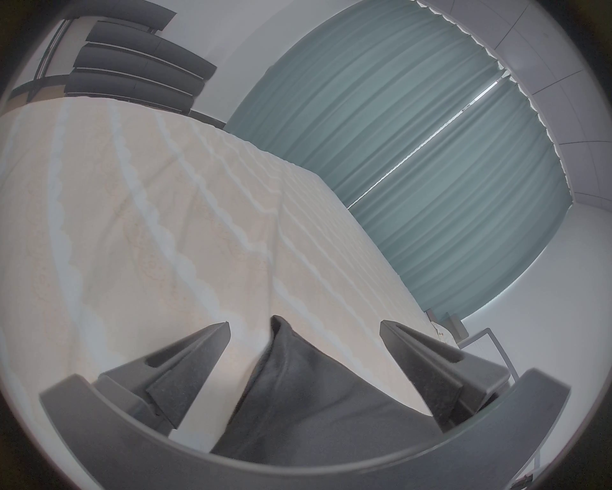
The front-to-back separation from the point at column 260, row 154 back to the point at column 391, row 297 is 8.8 centimetres.
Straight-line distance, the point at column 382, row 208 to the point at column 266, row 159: 110.6 centimetres.
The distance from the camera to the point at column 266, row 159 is 44.3 centimetres.
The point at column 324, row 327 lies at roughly 17.8 centimetres from the camera.
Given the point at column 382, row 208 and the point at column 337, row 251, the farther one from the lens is the point at column 382, row 208.
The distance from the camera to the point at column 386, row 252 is 134.2 centimetres.
